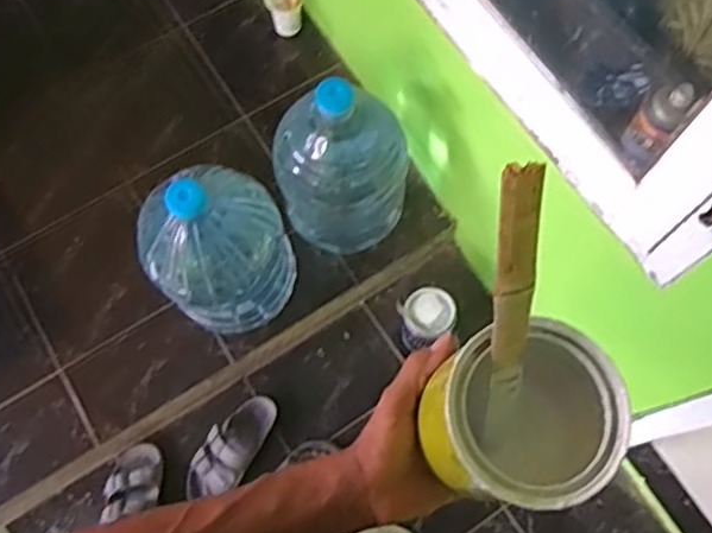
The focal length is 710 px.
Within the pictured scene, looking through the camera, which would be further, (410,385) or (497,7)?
(497,7)

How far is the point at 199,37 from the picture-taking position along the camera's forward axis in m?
1.724

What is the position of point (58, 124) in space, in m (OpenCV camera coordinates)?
(-0.707, -0.340, 1.677)

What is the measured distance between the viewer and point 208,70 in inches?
66.35

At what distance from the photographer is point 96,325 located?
1483 mm

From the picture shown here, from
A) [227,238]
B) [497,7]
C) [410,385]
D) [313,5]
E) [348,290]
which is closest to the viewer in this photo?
[410,385]

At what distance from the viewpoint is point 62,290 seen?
1522 mm

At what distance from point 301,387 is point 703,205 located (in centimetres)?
97.7

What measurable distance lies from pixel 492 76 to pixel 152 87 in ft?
3.103

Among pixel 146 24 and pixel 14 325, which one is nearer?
pixel 14 325

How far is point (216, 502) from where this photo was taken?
1.591 feet

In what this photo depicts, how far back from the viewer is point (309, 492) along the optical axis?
19.20 inches

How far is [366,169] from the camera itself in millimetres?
1221

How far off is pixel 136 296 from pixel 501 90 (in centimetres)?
88.5

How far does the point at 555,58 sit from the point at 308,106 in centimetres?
41.6

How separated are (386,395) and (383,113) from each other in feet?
2.554

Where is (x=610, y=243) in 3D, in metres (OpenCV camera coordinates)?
(0.429, -0.039, 1.198)

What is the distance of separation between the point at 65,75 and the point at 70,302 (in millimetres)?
599

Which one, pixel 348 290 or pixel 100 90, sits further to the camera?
pixel 100 90

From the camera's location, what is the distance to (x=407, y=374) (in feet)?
1.636

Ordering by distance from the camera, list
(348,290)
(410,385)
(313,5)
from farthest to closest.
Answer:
1. (313,5)
2. (348,290)
3. (410,385)

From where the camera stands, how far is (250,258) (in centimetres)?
117.7

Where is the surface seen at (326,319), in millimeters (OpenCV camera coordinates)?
(-64, 113, 1531)
